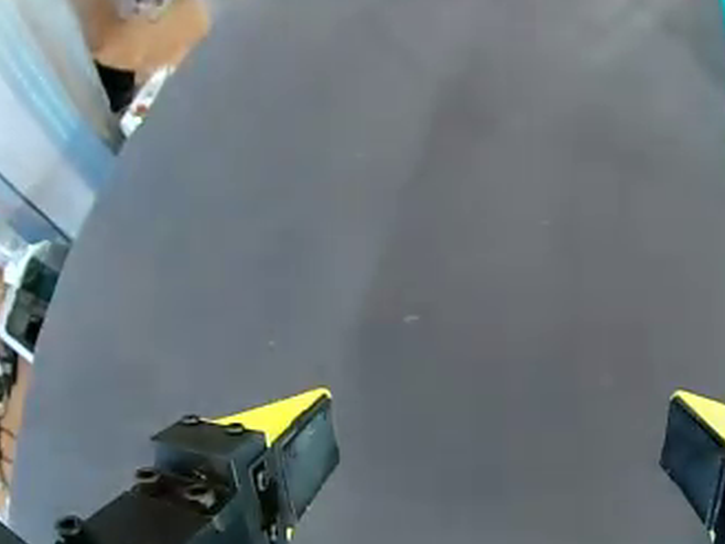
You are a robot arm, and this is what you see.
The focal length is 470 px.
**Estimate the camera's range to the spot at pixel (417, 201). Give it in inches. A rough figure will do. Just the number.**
15

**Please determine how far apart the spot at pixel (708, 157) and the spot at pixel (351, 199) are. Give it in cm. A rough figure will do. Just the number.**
35

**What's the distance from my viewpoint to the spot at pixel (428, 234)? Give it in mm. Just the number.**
361

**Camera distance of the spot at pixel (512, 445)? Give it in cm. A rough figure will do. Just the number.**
30

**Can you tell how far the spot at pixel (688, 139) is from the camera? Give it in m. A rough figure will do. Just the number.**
0.36

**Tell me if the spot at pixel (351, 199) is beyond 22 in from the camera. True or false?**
False

